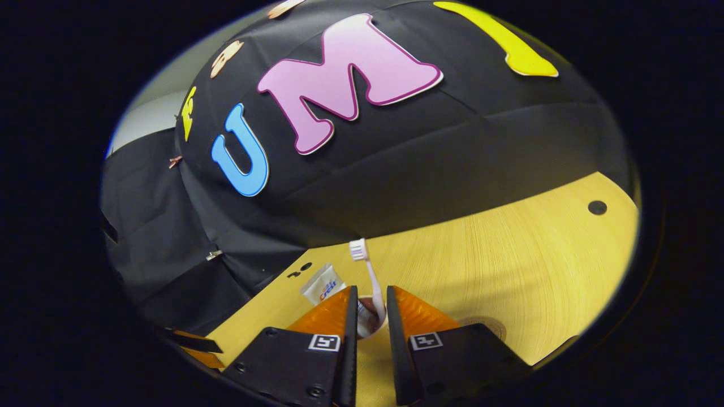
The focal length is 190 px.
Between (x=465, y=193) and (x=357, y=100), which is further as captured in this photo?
(x=465, y=193)

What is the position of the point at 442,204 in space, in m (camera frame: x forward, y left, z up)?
(0.392, -0.184, 0.011)

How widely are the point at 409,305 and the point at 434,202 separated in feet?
1.094

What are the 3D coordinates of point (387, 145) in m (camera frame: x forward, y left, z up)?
(0.347, -0.050, 0.146)

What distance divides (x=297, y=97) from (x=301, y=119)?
6.5 centimetres

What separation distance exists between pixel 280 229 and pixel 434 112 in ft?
2.193

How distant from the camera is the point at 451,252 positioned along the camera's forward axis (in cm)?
30.6

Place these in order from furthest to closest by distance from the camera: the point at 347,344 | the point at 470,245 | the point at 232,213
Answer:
the point at 232,213 → the point at 470,245 → the point at 347,344

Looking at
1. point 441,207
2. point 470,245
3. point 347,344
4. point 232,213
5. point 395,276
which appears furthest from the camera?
point 232,213

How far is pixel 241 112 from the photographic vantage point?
0.383 meters

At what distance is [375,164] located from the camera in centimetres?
38.1

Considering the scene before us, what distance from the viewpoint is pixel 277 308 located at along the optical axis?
39.8cm

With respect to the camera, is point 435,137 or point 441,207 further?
point 441,207

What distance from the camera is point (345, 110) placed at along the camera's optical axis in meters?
0.322

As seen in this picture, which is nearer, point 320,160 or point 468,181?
point 468,181

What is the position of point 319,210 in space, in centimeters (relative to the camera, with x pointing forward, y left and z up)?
(52.6, 12.9, -0.7)

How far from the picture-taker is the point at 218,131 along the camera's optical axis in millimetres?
451

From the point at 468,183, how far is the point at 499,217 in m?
0.110

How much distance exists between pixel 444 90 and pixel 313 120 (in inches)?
11.27

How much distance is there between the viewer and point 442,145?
0.309m

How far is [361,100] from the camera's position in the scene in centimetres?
30.1

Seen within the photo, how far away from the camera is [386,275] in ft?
1.135

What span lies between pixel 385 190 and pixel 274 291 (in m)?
0.536
